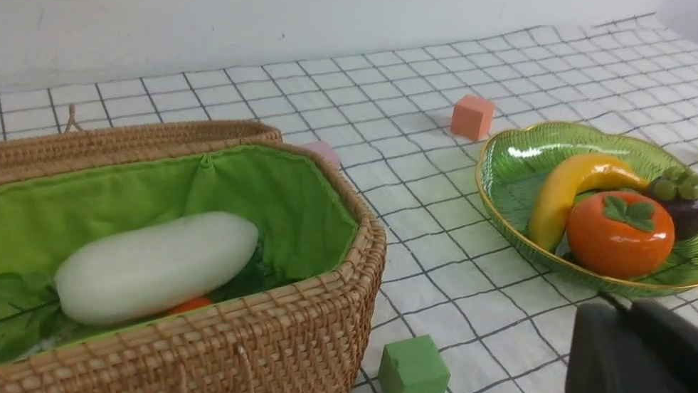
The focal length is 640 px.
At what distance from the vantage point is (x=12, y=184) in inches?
15.76

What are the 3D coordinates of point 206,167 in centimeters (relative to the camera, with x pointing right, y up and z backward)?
(-9.8, 2.0, -44.6)

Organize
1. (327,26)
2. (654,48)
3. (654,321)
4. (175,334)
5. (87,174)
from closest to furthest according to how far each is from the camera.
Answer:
(654,321)
(175,334)
(87,174)
(327,26)
(654,48)

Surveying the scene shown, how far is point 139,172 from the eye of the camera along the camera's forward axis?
43.0cm

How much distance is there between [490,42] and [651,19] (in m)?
0.36

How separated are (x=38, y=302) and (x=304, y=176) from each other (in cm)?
18.9

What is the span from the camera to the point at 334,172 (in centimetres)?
43.5

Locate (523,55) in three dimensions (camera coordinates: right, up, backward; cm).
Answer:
(28.3, 23.0, -103.4)

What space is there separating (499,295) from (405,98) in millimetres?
375

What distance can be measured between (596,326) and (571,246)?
48.6cm

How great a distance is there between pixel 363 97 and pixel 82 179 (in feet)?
1.57

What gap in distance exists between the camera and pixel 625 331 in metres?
0.10

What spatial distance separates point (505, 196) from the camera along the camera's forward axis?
672mm

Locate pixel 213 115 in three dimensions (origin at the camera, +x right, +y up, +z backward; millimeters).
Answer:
(-158, 95, -757)

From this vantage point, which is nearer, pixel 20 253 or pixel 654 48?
pixel 20 253

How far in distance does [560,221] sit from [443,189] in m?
0.14

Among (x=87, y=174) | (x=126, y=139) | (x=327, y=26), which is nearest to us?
(x=87, y=174)

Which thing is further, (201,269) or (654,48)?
(654,48)

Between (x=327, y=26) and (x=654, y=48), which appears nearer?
(x=327, y=26)

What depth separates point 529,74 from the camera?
0.97 metres

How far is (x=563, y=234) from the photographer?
588 mm

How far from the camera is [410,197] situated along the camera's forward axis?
2.165 ft

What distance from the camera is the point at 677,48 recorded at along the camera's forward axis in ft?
3.77
